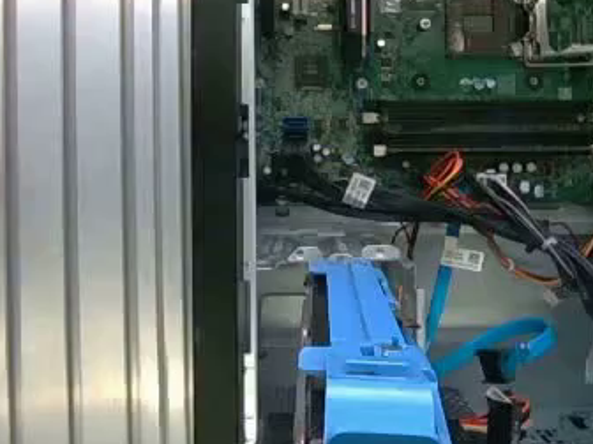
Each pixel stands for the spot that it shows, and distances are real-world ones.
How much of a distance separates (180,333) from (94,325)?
58mm

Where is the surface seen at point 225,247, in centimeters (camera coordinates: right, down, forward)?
(-3.0, 1.0, 30.1)

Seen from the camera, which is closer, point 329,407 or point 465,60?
point 329,407

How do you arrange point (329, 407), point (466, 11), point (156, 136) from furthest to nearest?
point (156, 136) > point (466, 11) > point (329, 407)

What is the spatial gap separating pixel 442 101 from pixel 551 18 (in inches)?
3.63

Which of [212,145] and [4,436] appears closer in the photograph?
[212,145]

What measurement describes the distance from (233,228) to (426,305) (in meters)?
0.205

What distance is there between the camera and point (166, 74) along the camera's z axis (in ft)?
1.535

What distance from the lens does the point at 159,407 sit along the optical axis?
0.485 meters

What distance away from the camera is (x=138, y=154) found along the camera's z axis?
18.59 inches

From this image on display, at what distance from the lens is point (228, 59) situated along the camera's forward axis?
0.962ft

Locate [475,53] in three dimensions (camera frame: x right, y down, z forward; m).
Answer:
(0.117, -0.110, 0.445)

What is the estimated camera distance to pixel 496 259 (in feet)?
1.550

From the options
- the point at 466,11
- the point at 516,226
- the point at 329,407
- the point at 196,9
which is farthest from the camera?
the point at 466,11

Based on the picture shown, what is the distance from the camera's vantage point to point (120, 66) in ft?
1.532

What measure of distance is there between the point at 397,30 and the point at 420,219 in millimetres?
134

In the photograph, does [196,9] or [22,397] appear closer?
[196,9]

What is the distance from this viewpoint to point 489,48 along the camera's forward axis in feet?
1.459

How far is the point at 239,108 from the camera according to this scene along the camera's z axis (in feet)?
0.975

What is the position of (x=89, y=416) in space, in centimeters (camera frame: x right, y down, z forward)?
(-13.9, 13.0, 48.7)

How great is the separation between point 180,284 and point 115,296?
0.044m

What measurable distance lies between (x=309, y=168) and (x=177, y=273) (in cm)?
13.6

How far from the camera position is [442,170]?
1.296 ft
